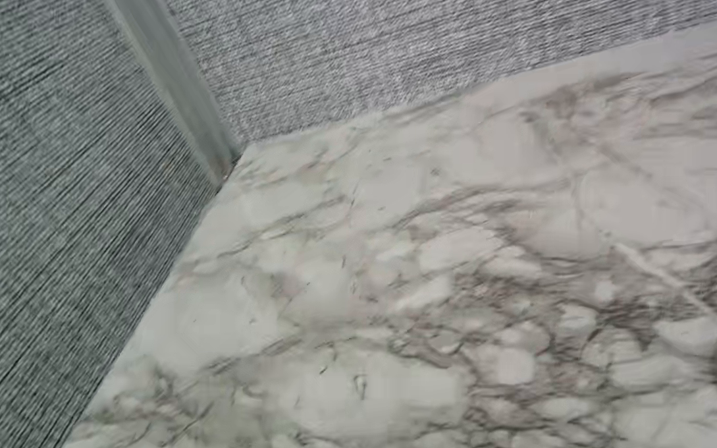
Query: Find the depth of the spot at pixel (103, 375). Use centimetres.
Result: It's roughly 39.9 centimetres from the lens.
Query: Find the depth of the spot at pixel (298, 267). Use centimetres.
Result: It's roughly 33.7 centimetres from the lens.
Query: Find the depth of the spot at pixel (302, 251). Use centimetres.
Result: It's roughly 35.1 centimetres from the lens.
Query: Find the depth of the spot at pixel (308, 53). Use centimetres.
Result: It's roughly 52.0 centimetres from the lens.
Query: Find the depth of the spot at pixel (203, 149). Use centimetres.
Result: It's roughly 58.6 centimetres from the lens.
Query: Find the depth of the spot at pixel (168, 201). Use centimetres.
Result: It's roughly 51.4 centimetres from the lens.
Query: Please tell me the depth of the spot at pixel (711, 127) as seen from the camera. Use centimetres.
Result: 29.9 centimetres or so.
